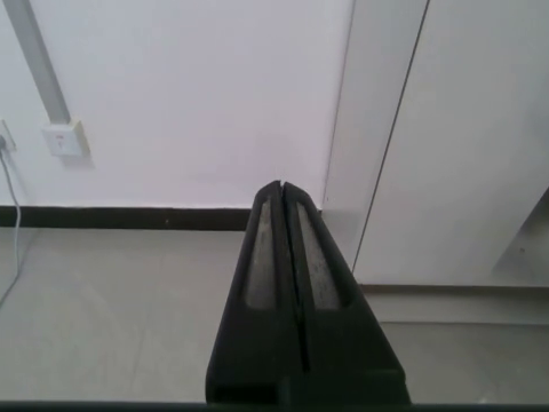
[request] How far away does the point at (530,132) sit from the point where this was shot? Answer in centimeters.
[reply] 44.1 cm
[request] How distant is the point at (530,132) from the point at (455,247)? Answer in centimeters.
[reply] 19.5 cm
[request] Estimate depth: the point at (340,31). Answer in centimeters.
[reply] 58.9 cm
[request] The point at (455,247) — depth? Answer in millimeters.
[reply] 568 mm
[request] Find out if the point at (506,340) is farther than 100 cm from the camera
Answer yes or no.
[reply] no
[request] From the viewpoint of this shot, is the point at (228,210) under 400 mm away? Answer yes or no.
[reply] no
